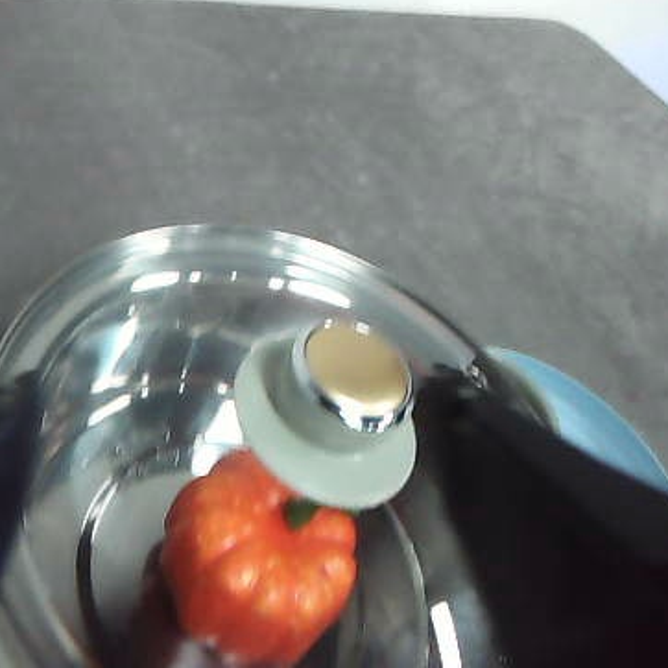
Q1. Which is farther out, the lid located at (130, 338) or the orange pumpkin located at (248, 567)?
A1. The lid is further.

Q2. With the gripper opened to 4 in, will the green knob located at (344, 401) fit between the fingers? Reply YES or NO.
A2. YES.

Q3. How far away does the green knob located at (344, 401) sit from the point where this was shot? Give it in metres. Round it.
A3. It's 0.27 m away.

